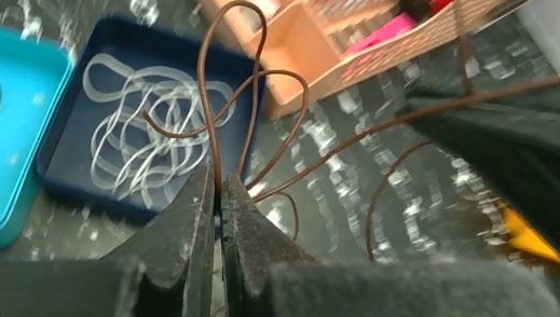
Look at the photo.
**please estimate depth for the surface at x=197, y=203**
Approximately 4.4 in.

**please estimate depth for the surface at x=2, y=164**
Approximately 16.3 in.

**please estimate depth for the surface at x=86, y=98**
Approximately 18.0 in.

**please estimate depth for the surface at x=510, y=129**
Approximately 5.3 in.

